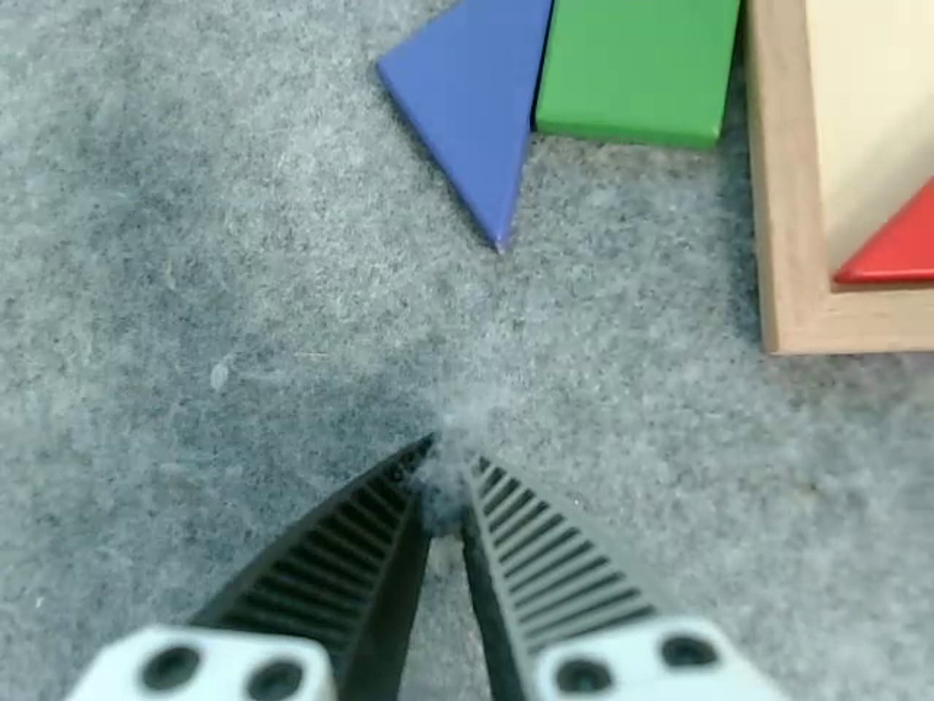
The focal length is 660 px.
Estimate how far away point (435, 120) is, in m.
0.135
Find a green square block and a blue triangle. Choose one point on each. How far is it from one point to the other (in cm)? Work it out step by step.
Green square block: at (637, 69), depth ≈ 12.8 cm
Blue triangle: at (461, 79), depth ≈ 13.5 cm
Difference in the image plane ≈ 3.4 cm
Depth difference = 13.5 − 12.8 = 0.7 cm
Straight-line distance = √(difference in the image plane² + depth difference²) = √(3.4² + 0.7²) = 3.5 cm
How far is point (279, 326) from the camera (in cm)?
14.5
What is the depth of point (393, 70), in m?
0.137
